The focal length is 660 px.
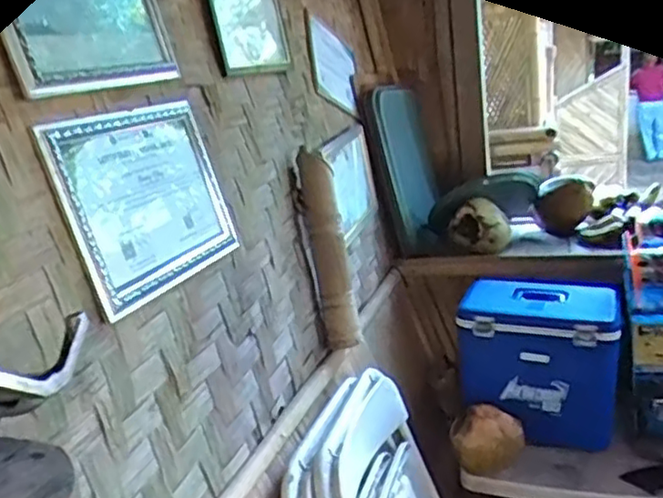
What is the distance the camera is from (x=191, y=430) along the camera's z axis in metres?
0.986

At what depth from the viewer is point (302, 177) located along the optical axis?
1441mm

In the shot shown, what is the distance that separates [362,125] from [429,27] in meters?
0.531

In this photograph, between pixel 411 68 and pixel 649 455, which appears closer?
pixel 649 455

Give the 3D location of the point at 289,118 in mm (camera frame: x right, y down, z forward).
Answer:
(-96, -296, 1505)

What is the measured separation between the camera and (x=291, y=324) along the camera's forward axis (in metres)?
1.325

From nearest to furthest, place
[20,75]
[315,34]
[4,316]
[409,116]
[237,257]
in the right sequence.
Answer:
[4,316] < [20,75] < [237,257] < [315,34] < [409,116]

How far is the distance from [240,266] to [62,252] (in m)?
0.405

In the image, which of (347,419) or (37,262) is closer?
(37,262)

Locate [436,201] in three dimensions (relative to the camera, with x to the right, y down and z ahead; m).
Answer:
(0.335, -0.152, 2.115)

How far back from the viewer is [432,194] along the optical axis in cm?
212.6

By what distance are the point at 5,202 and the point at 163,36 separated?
46.6 cm

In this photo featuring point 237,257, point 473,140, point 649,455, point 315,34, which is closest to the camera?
point 237,257

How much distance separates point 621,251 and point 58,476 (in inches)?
59.87

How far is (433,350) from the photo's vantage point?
1915 millimetres

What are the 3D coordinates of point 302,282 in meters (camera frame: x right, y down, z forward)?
(-0.060, 0.070, 1.398)

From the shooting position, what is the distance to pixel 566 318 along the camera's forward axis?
153.8 cm

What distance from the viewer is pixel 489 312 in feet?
5.216

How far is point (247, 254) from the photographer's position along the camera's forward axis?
1203mm

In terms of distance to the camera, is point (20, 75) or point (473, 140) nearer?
point (20, 75)

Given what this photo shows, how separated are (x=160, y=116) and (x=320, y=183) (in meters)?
0.474

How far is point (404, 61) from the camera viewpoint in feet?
7.605

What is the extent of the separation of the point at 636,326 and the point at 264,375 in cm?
84.3
